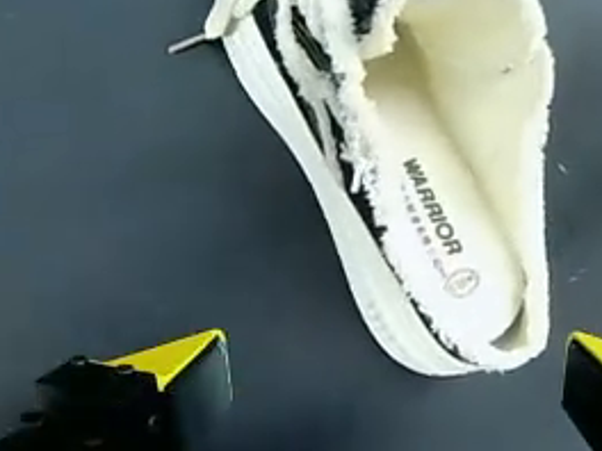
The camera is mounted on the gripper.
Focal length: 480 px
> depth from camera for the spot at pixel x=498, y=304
0.206 metres
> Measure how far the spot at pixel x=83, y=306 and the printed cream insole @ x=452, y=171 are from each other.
0.186 metres
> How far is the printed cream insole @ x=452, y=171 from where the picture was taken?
0.230 metres
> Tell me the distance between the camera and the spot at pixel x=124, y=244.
0.205 metres
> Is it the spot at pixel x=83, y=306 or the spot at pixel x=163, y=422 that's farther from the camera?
the spot at pixel x=83, y=306
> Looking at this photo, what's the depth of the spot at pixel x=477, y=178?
0.220 metres
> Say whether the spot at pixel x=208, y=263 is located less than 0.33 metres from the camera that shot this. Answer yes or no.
yes
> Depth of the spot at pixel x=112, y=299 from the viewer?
0.198 metres
